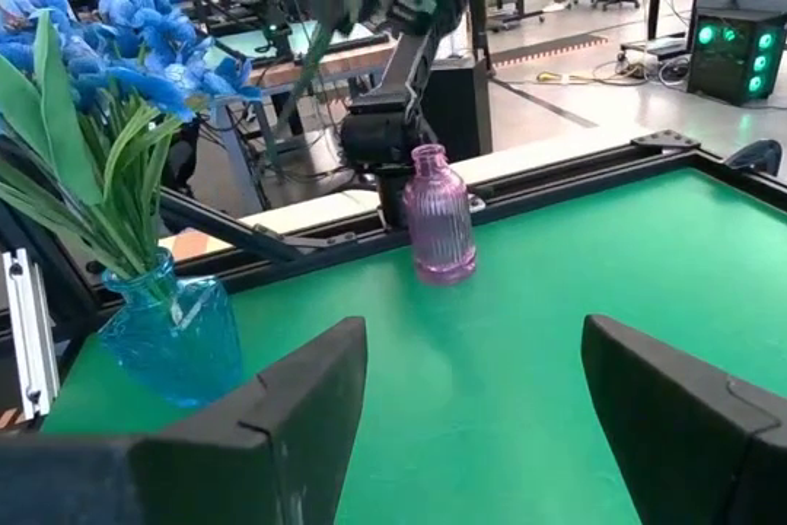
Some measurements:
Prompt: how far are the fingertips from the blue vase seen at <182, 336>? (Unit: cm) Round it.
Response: 29

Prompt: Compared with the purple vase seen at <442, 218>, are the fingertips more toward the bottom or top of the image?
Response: bottom

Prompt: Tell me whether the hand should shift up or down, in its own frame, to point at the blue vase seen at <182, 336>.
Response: down

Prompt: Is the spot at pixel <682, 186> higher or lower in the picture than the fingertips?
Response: higher

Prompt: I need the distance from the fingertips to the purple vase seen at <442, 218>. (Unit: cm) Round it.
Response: 32

